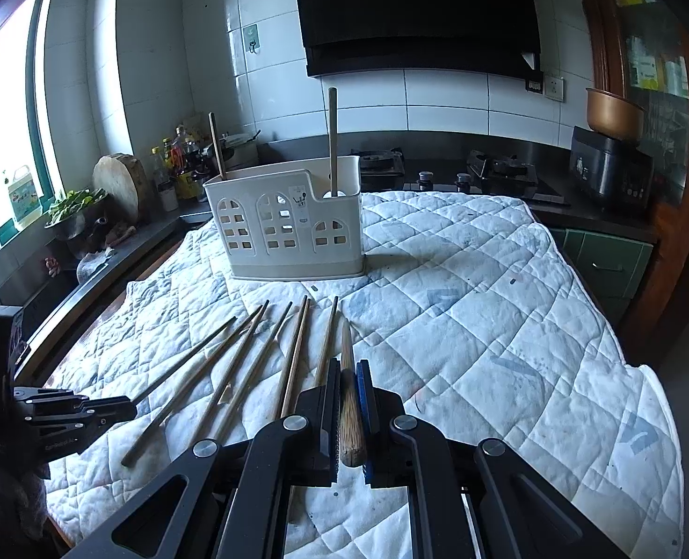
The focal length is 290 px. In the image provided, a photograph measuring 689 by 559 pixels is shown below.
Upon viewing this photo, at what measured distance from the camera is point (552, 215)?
57.4cm

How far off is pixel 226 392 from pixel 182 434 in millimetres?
59

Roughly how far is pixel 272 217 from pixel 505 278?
30.0 cm

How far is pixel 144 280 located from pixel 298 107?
963 mm

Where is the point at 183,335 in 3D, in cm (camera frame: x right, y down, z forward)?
(-19.4, 6.5, 30.3)

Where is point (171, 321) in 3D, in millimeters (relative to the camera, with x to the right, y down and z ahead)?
(-230, 53, 330)

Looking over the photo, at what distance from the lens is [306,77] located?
956mm

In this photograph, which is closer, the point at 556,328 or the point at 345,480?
the point at 345,480

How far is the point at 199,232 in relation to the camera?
0.554 meters

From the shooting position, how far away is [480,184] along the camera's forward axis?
28.97 inches

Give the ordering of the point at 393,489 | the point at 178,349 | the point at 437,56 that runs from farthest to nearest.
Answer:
1. the point at 437,56
2. the point at 178,349
3. the point at 393,489

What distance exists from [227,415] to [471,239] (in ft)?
1.330

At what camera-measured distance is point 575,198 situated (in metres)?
0.651

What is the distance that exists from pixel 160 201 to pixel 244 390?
1.015 meters

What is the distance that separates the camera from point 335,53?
0.832 meters

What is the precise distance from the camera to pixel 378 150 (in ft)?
3.496

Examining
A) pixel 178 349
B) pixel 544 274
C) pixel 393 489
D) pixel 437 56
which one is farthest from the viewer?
pixel 437 56

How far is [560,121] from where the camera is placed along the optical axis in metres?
0.796

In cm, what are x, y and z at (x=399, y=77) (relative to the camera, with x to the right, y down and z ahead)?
(21.0, -77.9, 89.4)

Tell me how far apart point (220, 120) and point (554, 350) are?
4.733ft

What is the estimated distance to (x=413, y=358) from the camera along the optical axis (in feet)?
0.818

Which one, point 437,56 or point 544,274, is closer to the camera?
point 544,274
